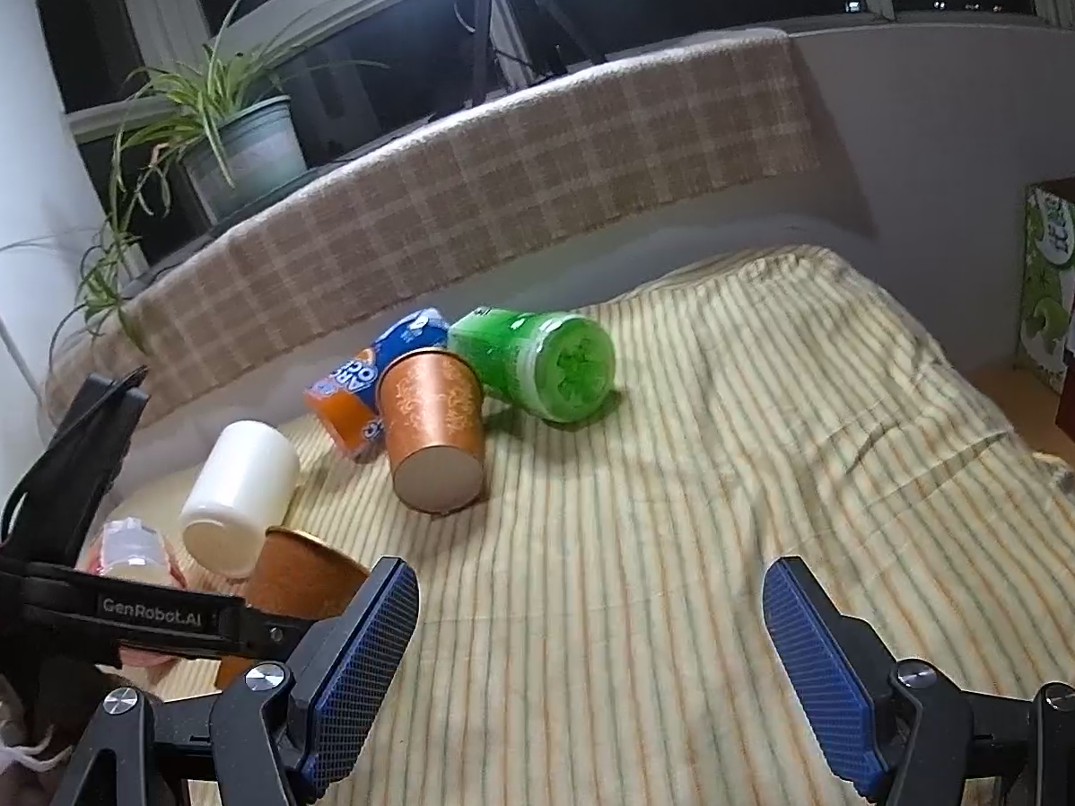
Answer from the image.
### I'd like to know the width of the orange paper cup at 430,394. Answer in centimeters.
5.5 centimeters

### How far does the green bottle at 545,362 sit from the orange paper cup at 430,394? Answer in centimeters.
6.8 centimeters

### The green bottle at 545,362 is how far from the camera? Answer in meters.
0.310 meters

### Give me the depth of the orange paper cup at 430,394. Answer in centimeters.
30.6 centimeters

